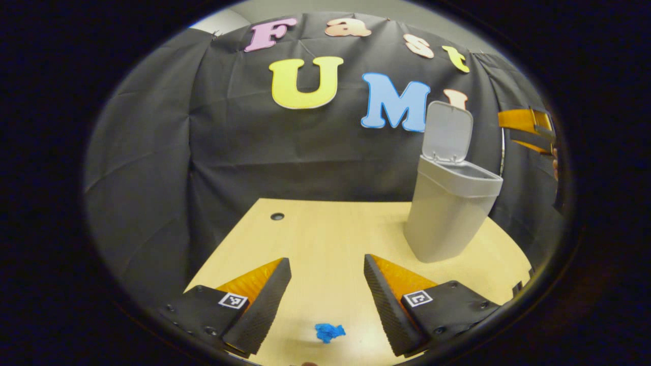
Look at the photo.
So is pixel x=260, y=156 further from the camera than 100 cm, would you say? Write 1 for yes and 0 for no.
0
Check whether the distance from the camera to pixel x=368, y=206 exceeds 130 cm. Write 1 for yes and 0 for no.
0
Measure pixel x=248, y=202 to pixel x=368, y=206, straight line.
64.6 cm
